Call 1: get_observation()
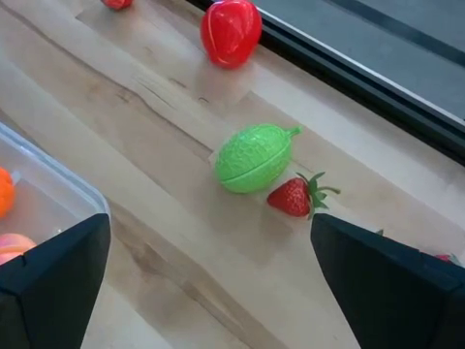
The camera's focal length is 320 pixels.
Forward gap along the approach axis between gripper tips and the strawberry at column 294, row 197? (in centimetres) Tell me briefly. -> Something like 12.8 cm.
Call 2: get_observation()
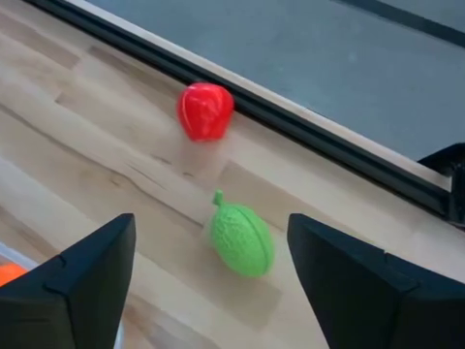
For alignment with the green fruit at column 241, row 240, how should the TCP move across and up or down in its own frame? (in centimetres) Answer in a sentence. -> Translate 3.4 cm to the right and 9.5 cm down.
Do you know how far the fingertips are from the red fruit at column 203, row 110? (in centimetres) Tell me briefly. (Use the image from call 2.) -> 21.7 cm away.
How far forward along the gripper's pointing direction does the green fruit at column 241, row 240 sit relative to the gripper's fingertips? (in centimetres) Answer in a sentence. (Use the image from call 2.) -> It's 14.2 cm.
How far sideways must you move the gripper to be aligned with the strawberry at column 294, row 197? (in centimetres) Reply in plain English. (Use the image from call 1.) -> Roughly 7.0 cm to the right for the strawberry at column 294, row 197.
